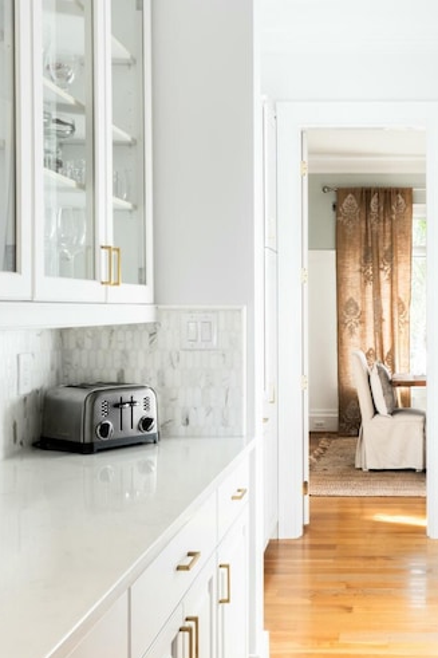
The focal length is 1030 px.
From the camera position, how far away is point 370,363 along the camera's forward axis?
31.9ft

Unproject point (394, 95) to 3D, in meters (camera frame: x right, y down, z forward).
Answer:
(0.93, -1.24, 5.55)

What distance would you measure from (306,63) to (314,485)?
2997 mm

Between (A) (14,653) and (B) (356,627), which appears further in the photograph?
(B) (356,627)

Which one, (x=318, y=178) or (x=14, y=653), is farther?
(x=318, y=178)

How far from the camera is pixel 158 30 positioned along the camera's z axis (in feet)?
10.2

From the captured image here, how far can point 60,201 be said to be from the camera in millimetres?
2213

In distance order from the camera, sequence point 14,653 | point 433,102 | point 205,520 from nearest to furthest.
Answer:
point 14,653, point 205,520, point 433,102

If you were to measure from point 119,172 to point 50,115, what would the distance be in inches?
24.1

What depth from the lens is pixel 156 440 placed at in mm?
2940

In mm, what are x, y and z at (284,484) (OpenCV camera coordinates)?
(355, 842, 5569)

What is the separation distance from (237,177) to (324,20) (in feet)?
8.29

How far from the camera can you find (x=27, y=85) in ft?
6.44

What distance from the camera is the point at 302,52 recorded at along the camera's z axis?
5586mm

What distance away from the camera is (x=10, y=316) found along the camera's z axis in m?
1.85

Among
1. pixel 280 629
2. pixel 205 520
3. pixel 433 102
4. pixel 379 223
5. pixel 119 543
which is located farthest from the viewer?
pixel 379 223

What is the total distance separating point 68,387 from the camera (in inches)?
112

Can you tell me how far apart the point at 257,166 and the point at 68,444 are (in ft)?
3.60

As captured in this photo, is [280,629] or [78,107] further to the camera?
[280,629]

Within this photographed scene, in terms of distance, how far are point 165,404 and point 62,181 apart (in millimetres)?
1051

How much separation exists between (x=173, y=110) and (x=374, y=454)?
198 inches

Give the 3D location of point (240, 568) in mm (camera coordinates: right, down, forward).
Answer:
(60, 677, 2891)

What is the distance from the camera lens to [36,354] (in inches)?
114
